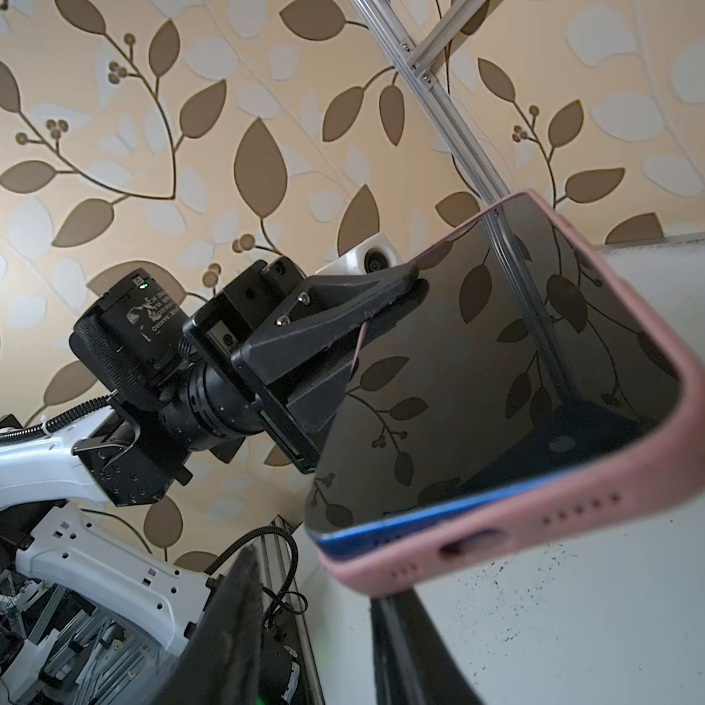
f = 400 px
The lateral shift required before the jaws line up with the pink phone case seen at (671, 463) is 4.5 centimeters to the right.
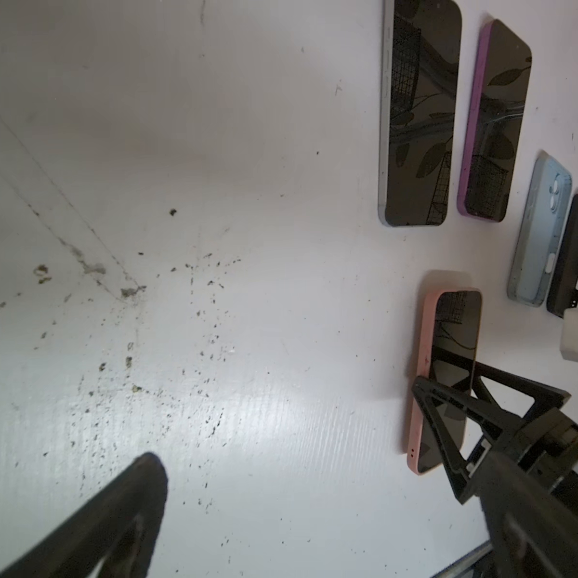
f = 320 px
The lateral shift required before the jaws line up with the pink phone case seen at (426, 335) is 8.8 centimeters to the right.
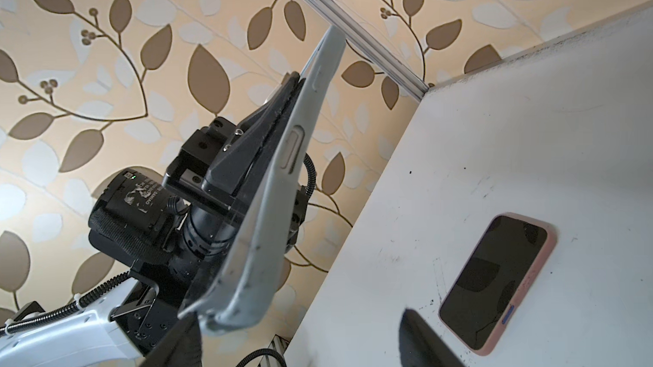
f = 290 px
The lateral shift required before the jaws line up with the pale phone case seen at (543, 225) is 28.0 centimeters to the right.
